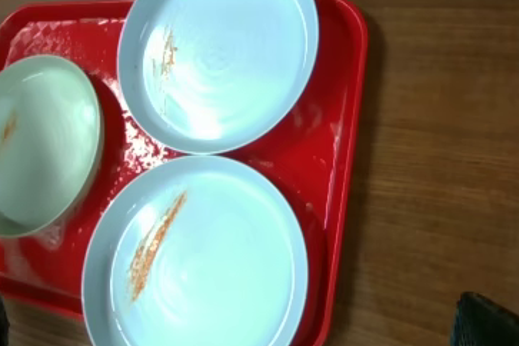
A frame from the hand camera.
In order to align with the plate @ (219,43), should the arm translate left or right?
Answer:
Left.
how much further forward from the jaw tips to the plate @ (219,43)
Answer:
13.3 inches.
